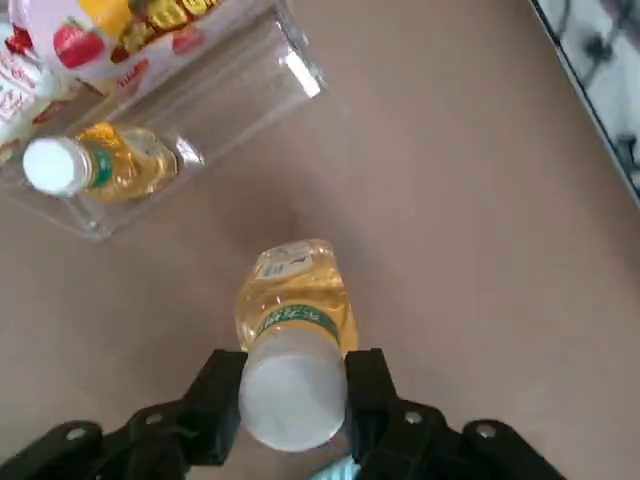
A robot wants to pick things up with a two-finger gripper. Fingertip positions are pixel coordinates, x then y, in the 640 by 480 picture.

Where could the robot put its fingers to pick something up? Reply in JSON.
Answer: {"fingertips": [[75, 123], [85, 205]]}

